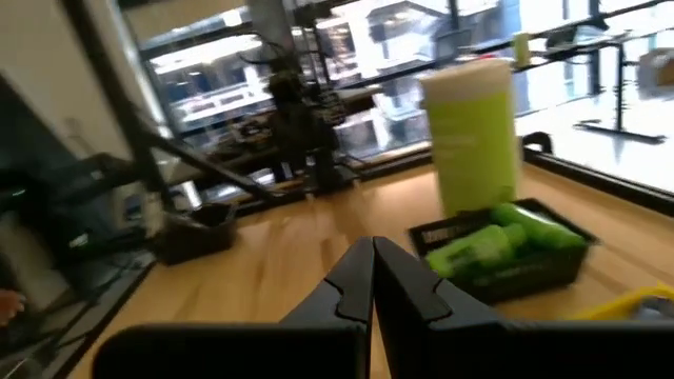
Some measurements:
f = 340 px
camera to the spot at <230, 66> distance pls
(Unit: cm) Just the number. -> 353
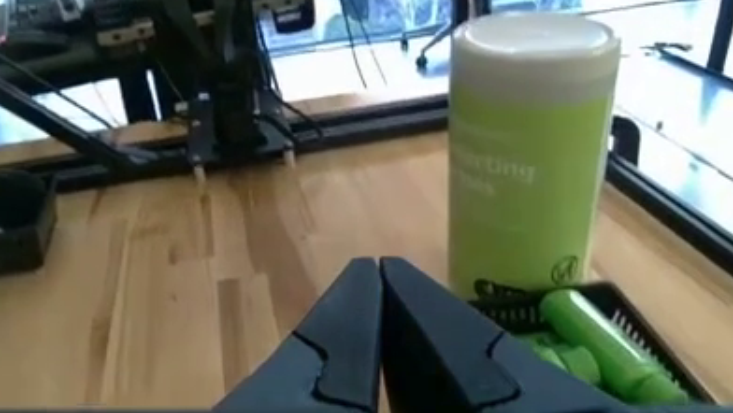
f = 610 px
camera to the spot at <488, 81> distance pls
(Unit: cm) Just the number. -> 37
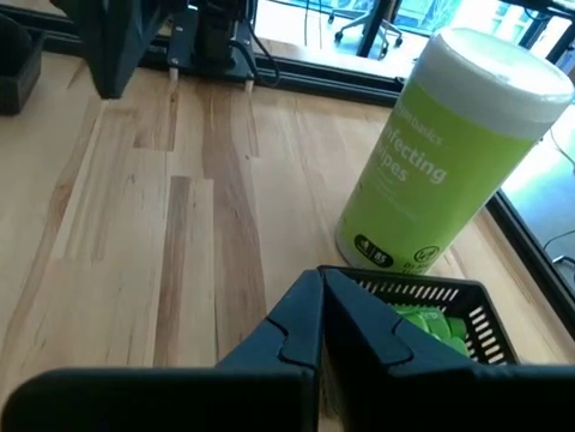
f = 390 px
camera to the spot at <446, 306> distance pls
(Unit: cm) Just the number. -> 34
